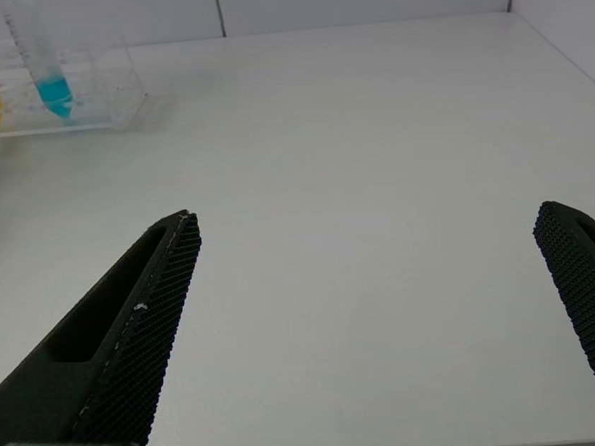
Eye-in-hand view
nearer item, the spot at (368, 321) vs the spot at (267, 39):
the spot at (368, 321)
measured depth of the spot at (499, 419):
23 cm
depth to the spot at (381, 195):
37 cm
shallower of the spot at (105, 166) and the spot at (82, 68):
the spot at (105, 166)
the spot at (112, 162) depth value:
46 cm
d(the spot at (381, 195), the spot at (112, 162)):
26 cm
